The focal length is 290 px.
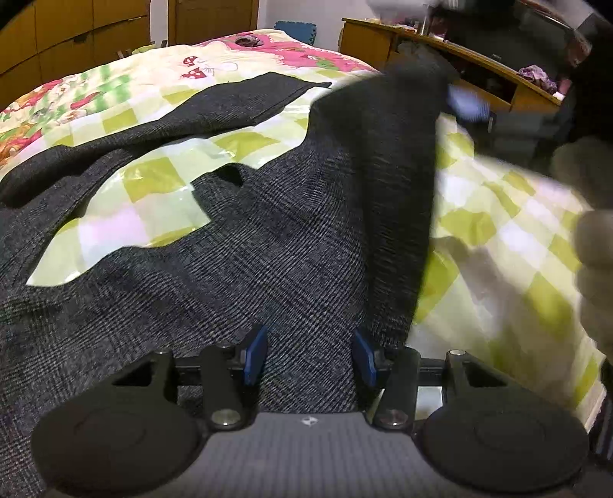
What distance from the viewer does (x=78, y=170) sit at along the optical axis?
21.4cm

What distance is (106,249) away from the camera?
0.17m

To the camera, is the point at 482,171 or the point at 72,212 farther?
the point at 482,171

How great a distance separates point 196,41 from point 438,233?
9.204ft

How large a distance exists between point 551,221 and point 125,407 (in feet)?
1.37

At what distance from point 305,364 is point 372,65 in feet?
4.85

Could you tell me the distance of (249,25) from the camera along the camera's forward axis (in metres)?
2.02

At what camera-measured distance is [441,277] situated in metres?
0.18

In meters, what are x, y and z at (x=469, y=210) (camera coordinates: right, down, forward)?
(0.158, -0.055, 0.245)

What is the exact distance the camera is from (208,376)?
7.8 cm

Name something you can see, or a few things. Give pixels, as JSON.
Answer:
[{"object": "dark grey checked pants", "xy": [268, 245]}]

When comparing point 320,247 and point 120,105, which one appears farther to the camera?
point 120,105

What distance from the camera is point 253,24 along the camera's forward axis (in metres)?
2.04

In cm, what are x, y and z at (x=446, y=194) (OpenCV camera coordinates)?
(13.8, -7.2, 25.8)

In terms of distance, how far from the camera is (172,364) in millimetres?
86

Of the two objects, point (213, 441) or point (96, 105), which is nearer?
point (213, 441)

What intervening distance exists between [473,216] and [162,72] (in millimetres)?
636

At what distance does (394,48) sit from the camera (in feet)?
3.34
